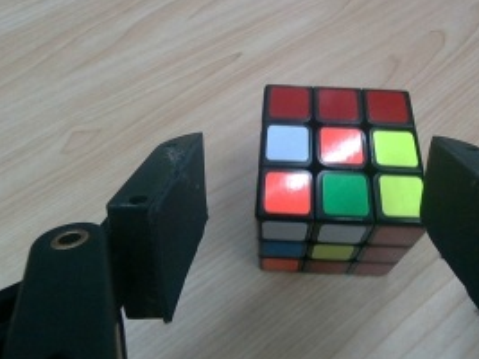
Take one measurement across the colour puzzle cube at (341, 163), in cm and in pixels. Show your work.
True size ≈ 7.3 cm
Edge pixels: (336, 271), (345, 88)
Size in pixels = √((345 - 336)² + (271 - 88)²) = 183 px
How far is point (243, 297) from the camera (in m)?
0.162
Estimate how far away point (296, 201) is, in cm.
12.4
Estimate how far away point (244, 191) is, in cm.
18.8
